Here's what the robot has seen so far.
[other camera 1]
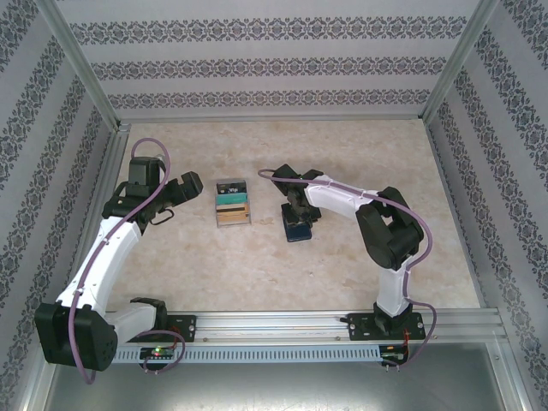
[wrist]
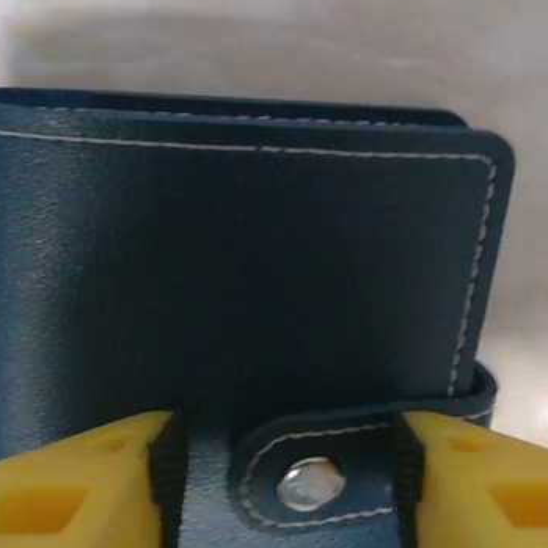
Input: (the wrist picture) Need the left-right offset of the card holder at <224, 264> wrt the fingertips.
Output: Estimate: 0.009 m left.
